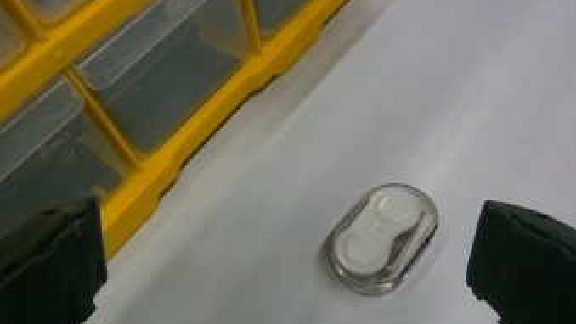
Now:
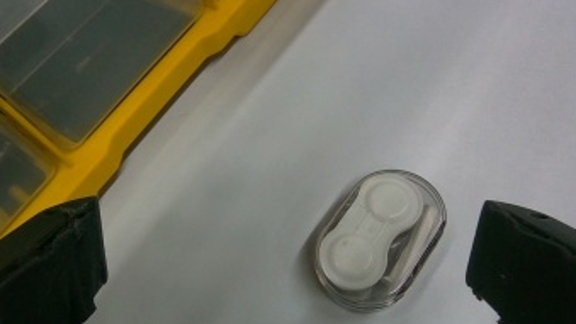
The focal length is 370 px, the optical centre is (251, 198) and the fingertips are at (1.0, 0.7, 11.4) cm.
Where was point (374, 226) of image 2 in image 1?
[380, 227]
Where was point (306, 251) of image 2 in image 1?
[326, 245]
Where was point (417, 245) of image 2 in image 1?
[413, 243]
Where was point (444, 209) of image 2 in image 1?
[437, 216]
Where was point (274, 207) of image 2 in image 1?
[300, 211]
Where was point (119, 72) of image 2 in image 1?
[183, 101]
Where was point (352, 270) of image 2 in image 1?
[361, 260]
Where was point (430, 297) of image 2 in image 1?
[426, 286]
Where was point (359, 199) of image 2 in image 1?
[369, 205]
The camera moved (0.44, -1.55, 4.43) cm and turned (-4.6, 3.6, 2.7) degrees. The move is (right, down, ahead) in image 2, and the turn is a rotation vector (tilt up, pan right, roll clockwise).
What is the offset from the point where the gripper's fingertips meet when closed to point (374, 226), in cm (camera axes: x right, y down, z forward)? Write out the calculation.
Same point in image 1: (380, 227)
Lens distortion: small
Corrected for the turn = (380, 227) rotated by (4.6, -3.6, -2.7) degrees = (355, 192)
Parallax in y = 192 - 226 = -34 px
Pixels from centre = 192 - 198 = -6 px
Depth = (focal length * move down - pixels from centre * move ahead) / parallax = (370 * (-1.55) - (-6) * 4.43) / (-34) = (-573.5 - (-26.58)) / (-34) = -546.92 / (-34) = 16.1 cm
Right of the camera = (x - centre x) * depth / focal length = (374 - 251) * 16.1 / 370 = 5.4 cm
Down from the camera = (y - centre y) * depth / focal length = (226 - 198) * 16.1 / 370 = 1.2 cm
From the fingertips = (right, down, depth) - fingertips = (5.4, 1.2, 16.1) - (1.0, 0.7, 11.4) = (4.4, 0.5, 4.7) cm
Between the fingers? no
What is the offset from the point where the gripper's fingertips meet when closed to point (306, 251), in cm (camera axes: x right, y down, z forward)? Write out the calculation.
Same point in image 1: (326, 245)
Lens distortion: small
Corrected for the turn = (326, 245) rotated by (4.6, -3.6, -2.7) degrees = (303, 212)
Parallax in y = 212 - 251 = -39 px
Pixels from centre = 212 - 198 = 14 px
Depth = (focal length * move down - pixels from centre * move ahead) / parallax = (370 * (-1.55) - 14 * 4.43) / (-39) = (-573.5 - 62.02) / (-39) = -635.52 / (-39) = 16.3 cm
Right of the camera = (x - centre x) * depth / focal length = (306 - 251) * 16.3 / 370 = 2.4 cm
Down from the camera = (y - centre y) * depth / focal length = (251 - 198) * 16.3 / 370 = 2.3 cm
From the fingertips = (right, down, depth) - fingertips = (2.4, 2.3, 16.3) - (1.0, 0.7, 11.4) = (1.4, 1.6, 4.9) cm
Between the fingers? no
